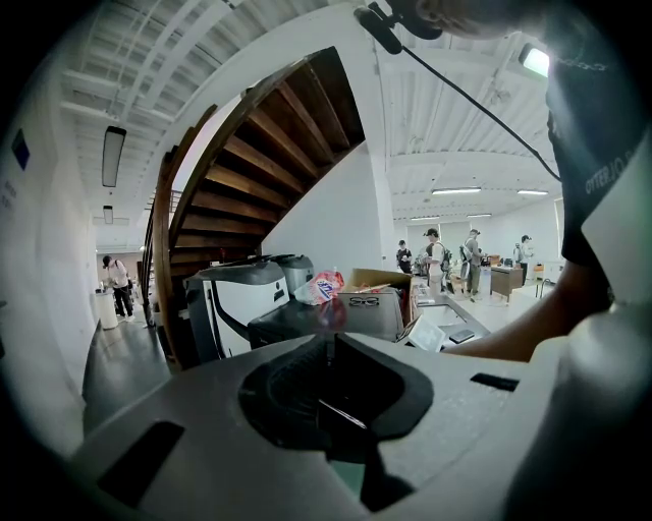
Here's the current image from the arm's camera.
Prompt: Is the camera closer to pixel <187, 204> than to pixel <366, 237>?
Response: yes

Prompt: the depth at pixel <191, 199>?
Response: approx. 0.97m

Prompt: Which has the larger depth value, pixel <225, 317> or pixel <356, 200>?
Response: pixel <356, 200>

Prompt: Pixel <349, 221> and pixel <384, 191>: which one is nearer to the camera?
Response: pixel <349, 221>

Prompt: Using depth, how far is pixel <191, 199> from pixel <225, 317>?
Response: approx. 1.00m

